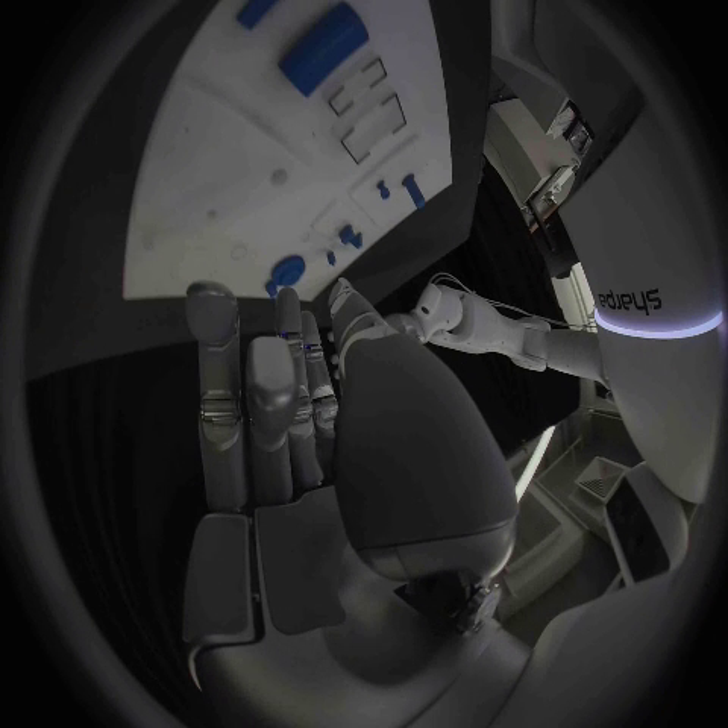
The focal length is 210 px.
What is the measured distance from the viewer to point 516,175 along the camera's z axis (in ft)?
3.096

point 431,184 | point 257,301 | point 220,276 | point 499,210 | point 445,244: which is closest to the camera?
point 220,276

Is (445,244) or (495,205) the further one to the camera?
(495,205)

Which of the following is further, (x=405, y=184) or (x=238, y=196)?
(x=405, y=184)

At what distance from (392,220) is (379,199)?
0.273 feet

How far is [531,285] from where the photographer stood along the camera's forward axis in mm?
1112

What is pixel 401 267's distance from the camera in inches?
23.84

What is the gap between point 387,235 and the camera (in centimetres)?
40.2

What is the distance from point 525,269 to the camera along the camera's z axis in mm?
1117

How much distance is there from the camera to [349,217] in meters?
0.291

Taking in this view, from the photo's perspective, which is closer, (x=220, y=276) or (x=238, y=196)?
(x=238, y=196)

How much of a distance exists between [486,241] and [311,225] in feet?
4.869

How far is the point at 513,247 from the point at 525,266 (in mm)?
137

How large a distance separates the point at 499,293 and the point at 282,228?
1.522 m

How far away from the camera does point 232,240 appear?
204 mm

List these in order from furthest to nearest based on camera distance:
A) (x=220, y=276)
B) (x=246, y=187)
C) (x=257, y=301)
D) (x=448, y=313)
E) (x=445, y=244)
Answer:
(x=445, y=244) → (x=448, y=313) → (x=257, y=301) → (x=220, y=276) → (x=246, y=187)

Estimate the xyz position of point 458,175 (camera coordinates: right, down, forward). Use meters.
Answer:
(0.191, -0.288, 0.300)

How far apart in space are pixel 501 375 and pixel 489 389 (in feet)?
0.438

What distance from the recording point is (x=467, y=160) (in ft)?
0.879

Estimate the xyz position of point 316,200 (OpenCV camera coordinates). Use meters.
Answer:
(-0.055, -0.168, 0.229)

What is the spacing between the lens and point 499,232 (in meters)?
1.158

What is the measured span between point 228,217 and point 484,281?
5.149ft

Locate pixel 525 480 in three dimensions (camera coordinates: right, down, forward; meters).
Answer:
(1.495, 0.842, 1.352)
